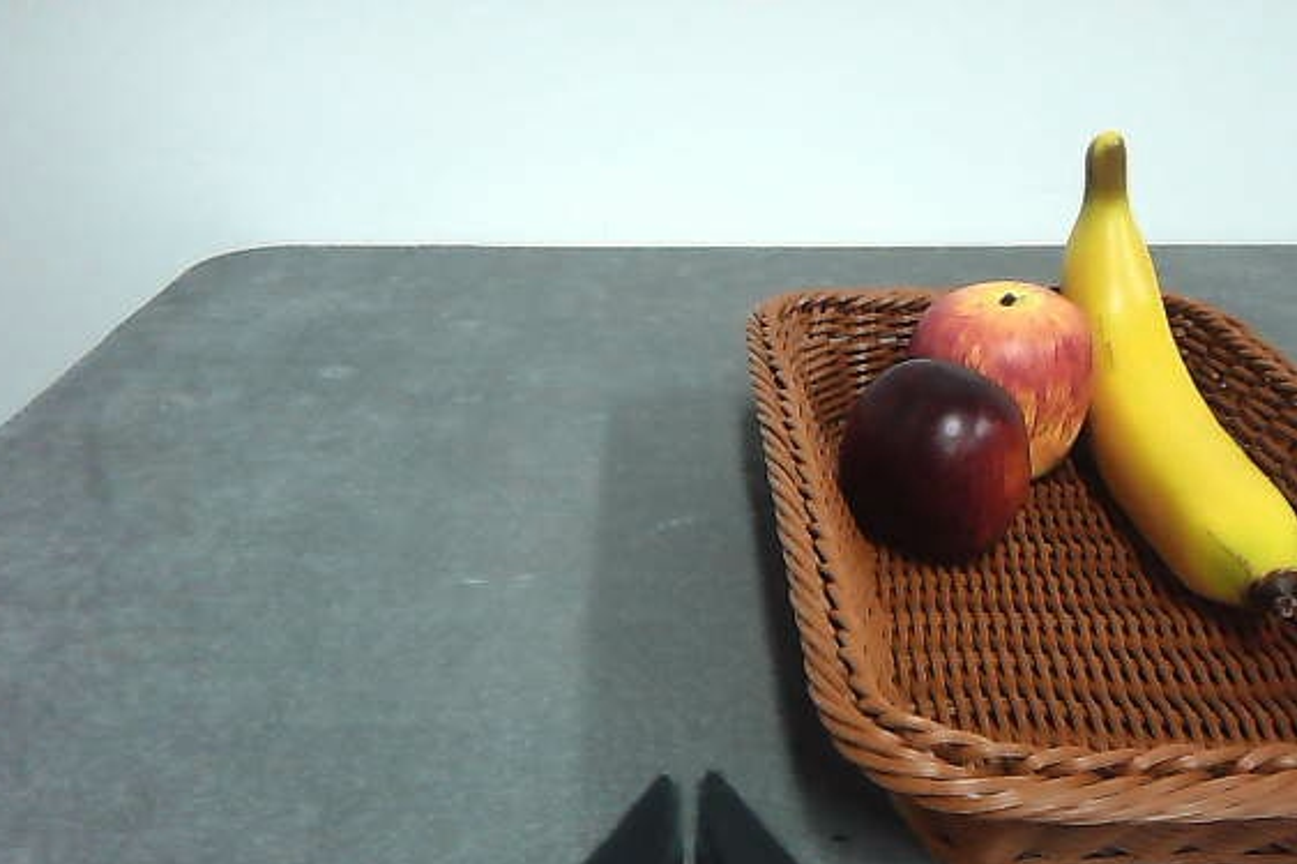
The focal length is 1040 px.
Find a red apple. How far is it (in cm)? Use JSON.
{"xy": [1024, 335], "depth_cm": 36.9}
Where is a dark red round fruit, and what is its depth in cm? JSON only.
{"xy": [936, 455], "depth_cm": 33.1}
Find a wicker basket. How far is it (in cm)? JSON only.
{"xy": [1065, 715], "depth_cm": 29.8}
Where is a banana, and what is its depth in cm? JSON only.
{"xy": [1208, 508], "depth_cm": 32.7}
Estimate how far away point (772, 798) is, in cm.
28.0
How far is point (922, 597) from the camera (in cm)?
34.2
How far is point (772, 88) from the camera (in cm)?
65.1
